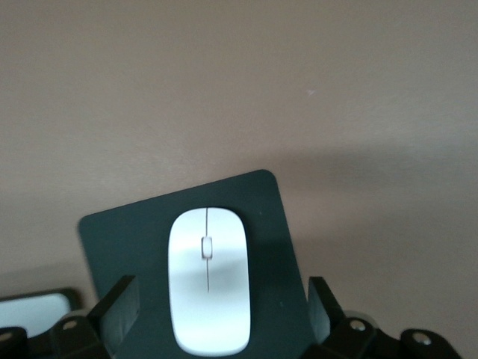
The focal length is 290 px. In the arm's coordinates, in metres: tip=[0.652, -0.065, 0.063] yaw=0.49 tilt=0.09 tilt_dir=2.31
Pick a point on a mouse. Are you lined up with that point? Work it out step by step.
Mouse: pixel (208, 267)
Spot straight below the gripper: (228, 271)
Gap right in the image ≈ -0.014 m
Gap up in the image ≈ 0.003 m
Image right, in the arm's axes = (cos(yaw), sin(yaw)) = (cos(0.49), sin(0.49)) = (0.882, 0.471)
Image up, in the arm's axes = (-sin(yaw), cos(yaw)) = (-0.471, 0.882)
Move = gap right × image right + gap up × image up = -0.014 × (0.882, 0.471) + 0.003 × (-0.471, 0.882) = (-0.014, -0.004) m
Target = tip + move = (0.652, -0.065) + (-0.014, -0.004) = (0.638, -0.069) m
Distance to move = √((-0.014)² + (-0.004)²) = 0.015 m
Lined up (within 0.02 m)? 0.015 < 0.02, so yes
